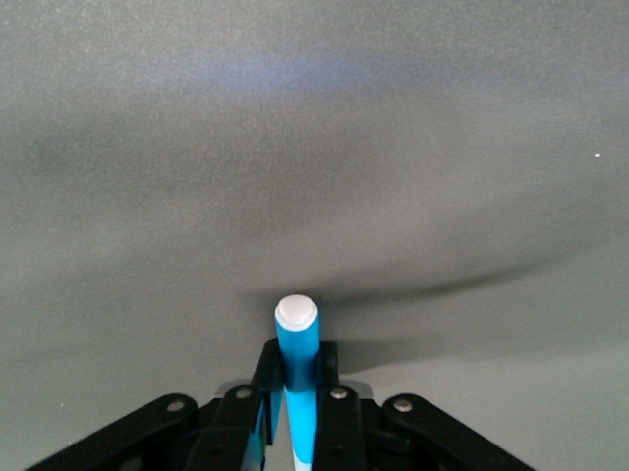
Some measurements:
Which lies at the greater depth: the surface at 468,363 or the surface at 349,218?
the surface at 468,363

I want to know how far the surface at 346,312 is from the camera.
about 5 inches

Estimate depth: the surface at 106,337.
about 6 inches

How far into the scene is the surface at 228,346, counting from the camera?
about 6 inches

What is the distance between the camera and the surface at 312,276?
about 5 inches

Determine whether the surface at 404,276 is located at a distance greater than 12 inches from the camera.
no

